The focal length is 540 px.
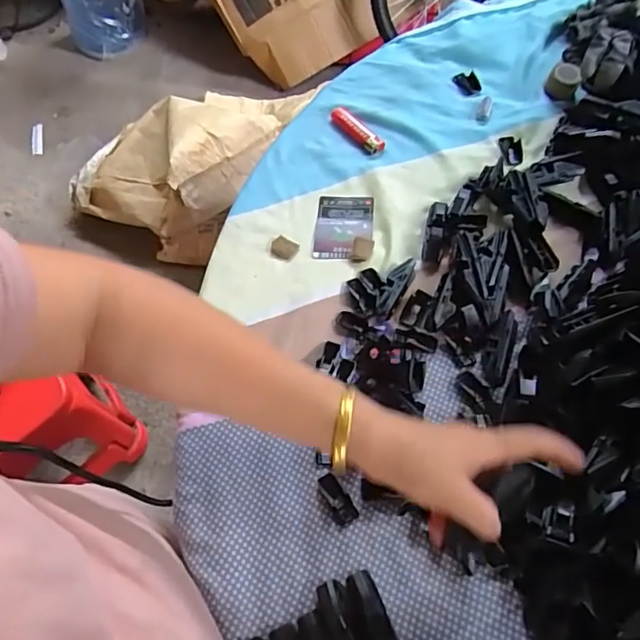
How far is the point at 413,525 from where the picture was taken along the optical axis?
442 millimetres

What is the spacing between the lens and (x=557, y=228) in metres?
0.581

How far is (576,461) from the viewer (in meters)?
0.359

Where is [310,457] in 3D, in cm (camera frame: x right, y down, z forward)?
(-0.8, 11.9, 46.6)

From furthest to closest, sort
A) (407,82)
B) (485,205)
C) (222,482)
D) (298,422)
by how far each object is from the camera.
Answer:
(407,82)
(485,205)
(222,482)
(298,422)

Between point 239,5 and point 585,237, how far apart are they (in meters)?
1.923

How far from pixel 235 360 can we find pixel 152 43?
2188 millimetres

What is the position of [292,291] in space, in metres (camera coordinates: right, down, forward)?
(-0.028, -0.029, 0.548)

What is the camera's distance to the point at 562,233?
0.580 meters

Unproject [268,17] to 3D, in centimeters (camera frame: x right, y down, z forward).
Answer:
(-18.6, -109.3, 192.8)

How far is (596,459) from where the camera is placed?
43.7 centimetres

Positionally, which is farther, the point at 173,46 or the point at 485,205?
the point at 173,46

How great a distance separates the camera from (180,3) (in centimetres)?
220.7

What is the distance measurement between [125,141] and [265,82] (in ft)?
2.259

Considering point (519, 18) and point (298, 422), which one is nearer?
point (298, 422)

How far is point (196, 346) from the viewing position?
1.090 ft

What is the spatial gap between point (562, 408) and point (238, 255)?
348 mm

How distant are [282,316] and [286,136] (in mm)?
261

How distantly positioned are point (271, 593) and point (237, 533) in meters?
0.053

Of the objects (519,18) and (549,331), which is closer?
(549,331)

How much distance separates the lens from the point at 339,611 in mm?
403

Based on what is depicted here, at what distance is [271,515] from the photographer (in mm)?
452

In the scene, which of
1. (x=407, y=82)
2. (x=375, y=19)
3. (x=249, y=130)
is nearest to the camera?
(x=407, y=82)
